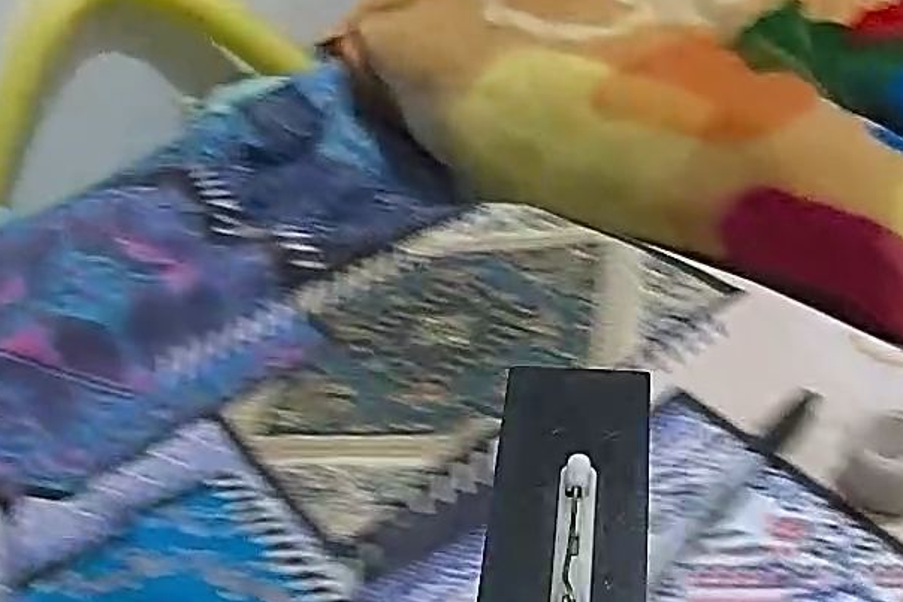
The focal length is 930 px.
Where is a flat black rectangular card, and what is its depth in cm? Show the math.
Location: (565, 580)
Opposite edges: (480, 579), (646, 587)
Span in the image = sqrt((646 - 480)^2 + (587 - 579)^2) = 166 px
True span: about 2.4 cm
Distance = focal length * true span / span in the image = 930 * 2.4 / 166 = 13.4 cm
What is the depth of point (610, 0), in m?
0.651
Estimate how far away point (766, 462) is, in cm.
36.9
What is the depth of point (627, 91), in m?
0.554
